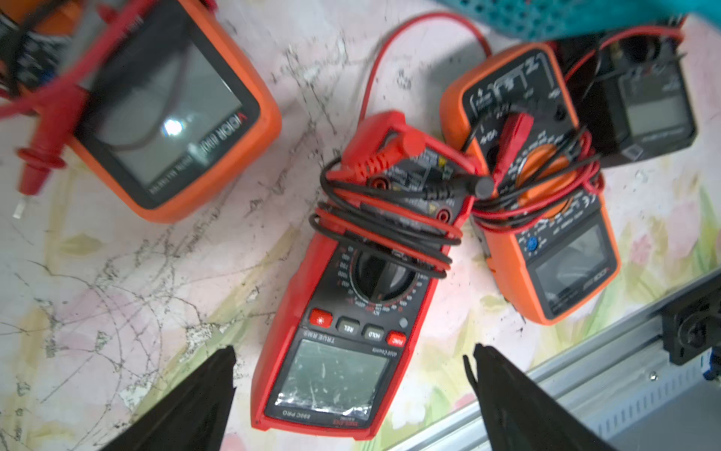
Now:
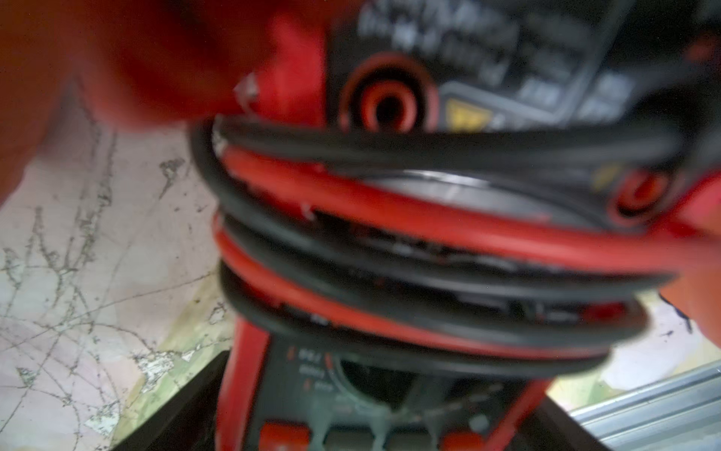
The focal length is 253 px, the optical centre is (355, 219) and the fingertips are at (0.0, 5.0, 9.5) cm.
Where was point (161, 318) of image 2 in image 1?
[216, 296]
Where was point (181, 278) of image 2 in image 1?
[239, 267]
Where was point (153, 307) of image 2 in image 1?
[214, 287]
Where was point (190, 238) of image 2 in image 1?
[252, 242]
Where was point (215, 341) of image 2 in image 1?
[245, 317]
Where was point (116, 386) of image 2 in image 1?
[163, 354]
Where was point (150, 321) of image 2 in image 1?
[208, 297]
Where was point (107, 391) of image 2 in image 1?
[154, 358]
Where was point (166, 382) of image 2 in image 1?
[200, 352]
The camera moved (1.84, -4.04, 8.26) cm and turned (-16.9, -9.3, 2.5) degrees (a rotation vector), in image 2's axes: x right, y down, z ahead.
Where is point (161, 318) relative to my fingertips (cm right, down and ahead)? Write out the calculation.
Same point in image 1: (216, 296)
Lens distortion: small
With the camera's turn undone = (216, 296) rotated by (16.9, 9.3, -2.5) degrees = (272, 221)
Shift in x = 272 - 161 = 111 px
Pixels from centre = 272 - 355 = -83 px
Depth = (focal length * move right - pixels from centre * move ahead) / shift = (253 * 1.84 - (-83) * 8.26) / 111 = (465.52 - (-685.58)) / 111 = 1151.1 / 111 = 10.4 cm
Right of the camera: about -8.0 cm
Down from the camera: about 3.8 cm
Offset = (right, down, depth) - fingertips = (-8.0, 3.8, 10.4) - (0.0, 5.0, 9.5) = (-8.0, -1.2, 0.9) cm
Between the fingers? no
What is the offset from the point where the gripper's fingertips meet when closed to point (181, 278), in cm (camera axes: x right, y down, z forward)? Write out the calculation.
Same point in image 1: (239, 267)
Lens distortion: small
With the camera's turn undone = (239, 267) rotated by (16.9, 9.3, -2.5) degrees = (287, 195)
Shift in x = 287 - 181 = 106 px
Pixels from centre = 287 - 355 = -68 px
Depth = (focal length * move right - pixels from centre * move ahead) / shift = (253 * 1.84 - (-68) * 8.26) / 106 = (465.52 - (-561.68)) / 106 = 1027.2 / 106 = 9.7 cm
Right of the camera: about -6.7 cm
Down from the camera: about 2.1 cm
Offset = (right, down, depth) - fingertips = (-6.7, 2.1, 9.7) - (0.0, 5.0, 9.5) = (-6.7, -2.9, 0.2) cm
Between the fingers? no
